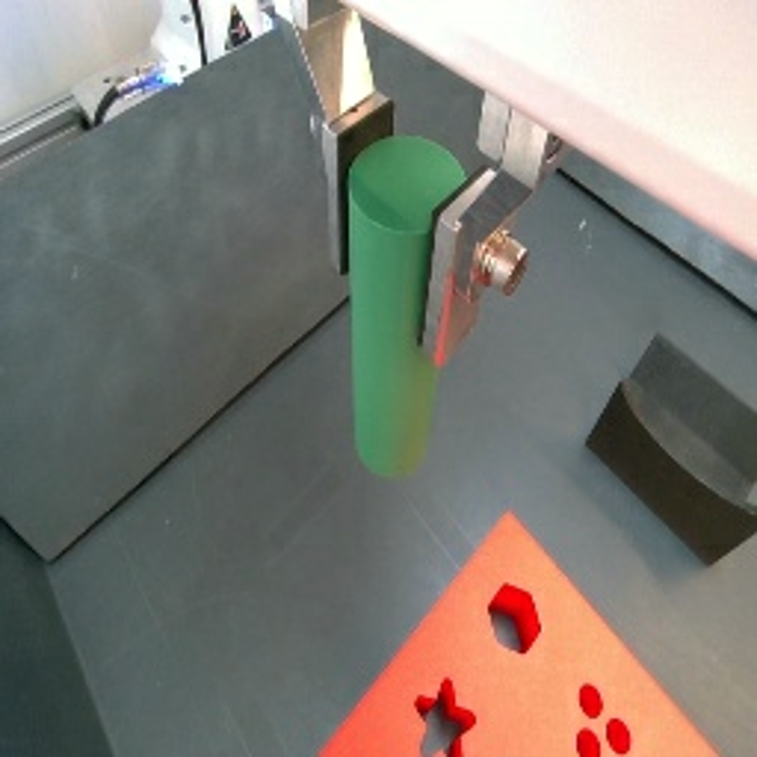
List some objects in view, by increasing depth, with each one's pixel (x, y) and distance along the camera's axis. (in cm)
1. red board with holes: [513, 657]; 30.2 cm
2. black curved block: [681, 442]; 41.9 cm

